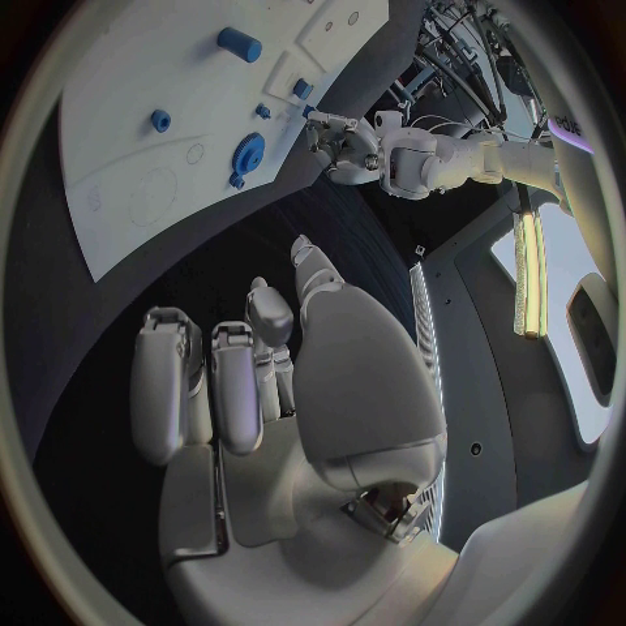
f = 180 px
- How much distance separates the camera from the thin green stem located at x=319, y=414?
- I'd need a view that shows the thin green stem, and this one doesn't.
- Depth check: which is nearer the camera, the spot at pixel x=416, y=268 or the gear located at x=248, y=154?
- That would be the gear located at x=248, y=154.
